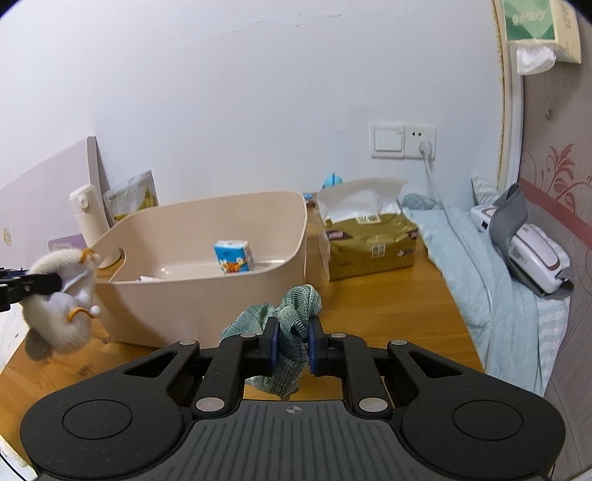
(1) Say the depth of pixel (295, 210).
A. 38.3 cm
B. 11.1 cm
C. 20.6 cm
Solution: A.
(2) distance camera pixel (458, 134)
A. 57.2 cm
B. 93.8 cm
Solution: A.
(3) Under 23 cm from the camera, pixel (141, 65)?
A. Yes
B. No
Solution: B.
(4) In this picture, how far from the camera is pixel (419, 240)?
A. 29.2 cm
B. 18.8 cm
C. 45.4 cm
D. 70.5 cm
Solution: C.
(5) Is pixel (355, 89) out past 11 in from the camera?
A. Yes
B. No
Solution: A.
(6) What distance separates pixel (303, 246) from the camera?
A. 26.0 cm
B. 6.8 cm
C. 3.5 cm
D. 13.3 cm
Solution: A.
